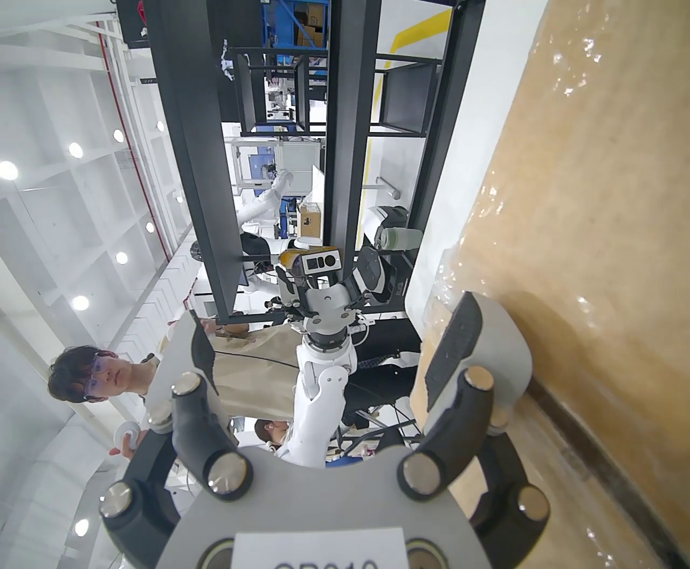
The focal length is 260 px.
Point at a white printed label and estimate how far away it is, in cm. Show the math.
Location: (358, 548)
Endpoints: (233, 548), (405, 548)
Size in the image = 405 - 233 = 172 px
Real size ≈ 3.0 cm
Distance from the camera = focal length × real size / size in the image = 260 × 3.0 / 172 = 4.5 cm
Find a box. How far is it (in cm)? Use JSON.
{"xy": [308, 214], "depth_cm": 167.4}
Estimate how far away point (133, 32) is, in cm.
247.5
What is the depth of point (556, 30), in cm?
6.7
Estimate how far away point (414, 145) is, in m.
1.57
